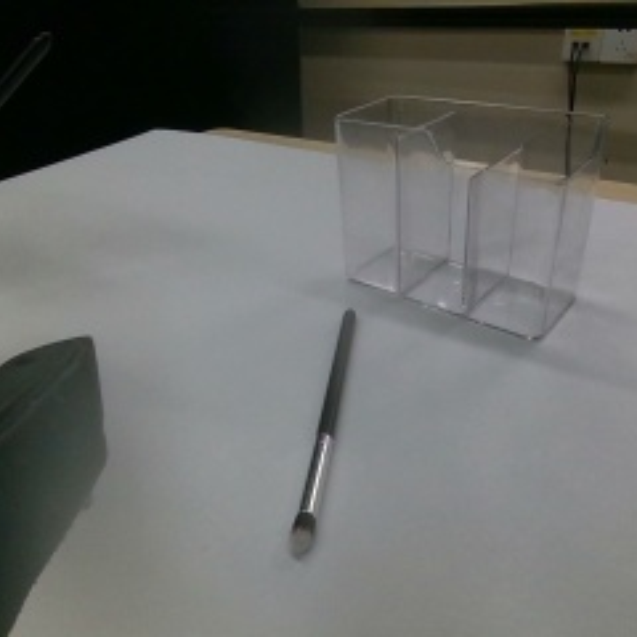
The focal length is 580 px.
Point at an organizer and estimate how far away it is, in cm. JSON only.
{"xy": [468, 176], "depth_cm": 27.2}
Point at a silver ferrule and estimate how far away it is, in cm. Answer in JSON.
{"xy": [319, 463], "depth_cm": 22.8}
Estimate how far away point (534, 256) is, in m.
0.27
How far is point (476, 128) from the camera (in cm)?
31.9
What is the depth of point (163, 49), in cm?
108.7
